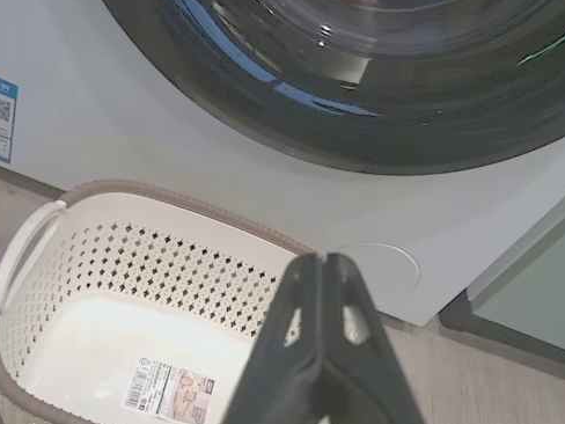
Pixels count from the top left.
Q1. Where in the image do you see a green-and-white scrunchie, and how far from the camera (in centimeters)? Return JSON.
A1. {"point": null, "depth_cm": null}

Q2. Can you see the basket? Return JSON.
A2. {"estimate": true}

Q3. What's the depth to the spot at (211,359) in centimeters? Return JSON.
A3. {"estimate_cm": 61.6}

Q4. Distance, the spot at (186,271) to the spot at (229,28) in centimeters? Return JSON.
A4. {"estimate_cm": 25.9}

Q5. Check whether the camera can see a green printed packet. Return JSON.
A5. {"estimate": false}

